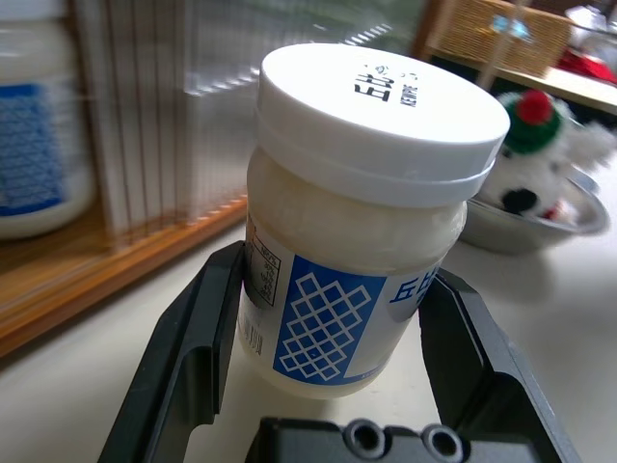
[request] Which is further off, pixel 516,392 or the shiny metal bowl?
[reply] the shiny metal bowl
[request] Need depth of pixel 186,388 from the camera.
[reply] 7.0 centimetres
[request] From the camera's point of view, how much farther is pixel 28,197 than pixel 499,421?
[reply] 6.4 centimetres
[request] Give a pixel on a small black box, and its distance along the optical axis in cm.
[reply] no small black box visible
